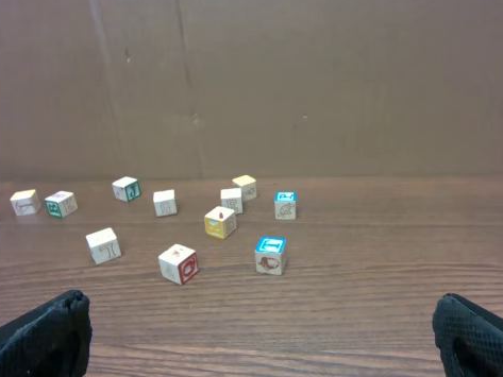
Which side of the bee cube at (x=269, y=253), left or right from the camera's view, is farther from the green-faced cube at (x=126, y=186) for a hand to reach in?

Right

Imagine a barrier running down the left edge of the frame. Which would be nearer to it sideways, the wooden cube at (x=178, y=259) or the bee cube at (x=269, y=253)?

The wooden cube

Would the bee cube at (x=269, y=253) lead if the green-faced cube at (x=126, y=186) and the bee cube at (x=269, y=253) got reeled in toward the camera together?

Yes

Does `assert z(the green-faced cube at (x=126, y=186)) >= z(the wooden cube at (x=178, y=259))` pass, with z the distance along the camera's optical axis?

Yes

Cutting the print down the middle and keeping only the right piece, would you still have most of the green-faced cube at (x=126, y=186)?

No

